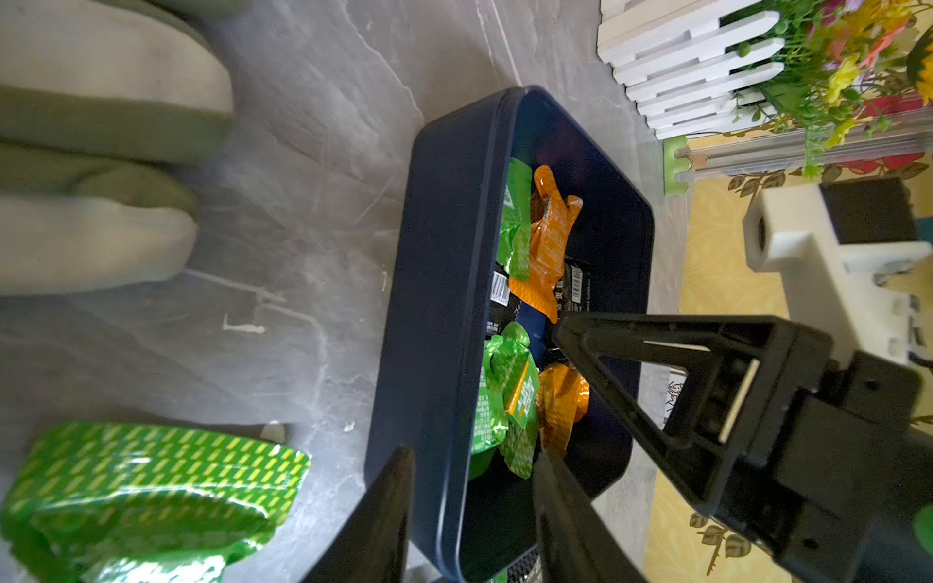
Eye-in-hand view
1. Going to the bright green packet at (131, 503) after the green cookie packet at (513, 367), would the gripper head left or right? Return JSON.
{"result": "left"}
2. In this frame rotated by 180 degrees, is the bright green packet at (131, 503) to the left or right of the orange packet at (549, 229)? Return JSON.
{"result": "right"}
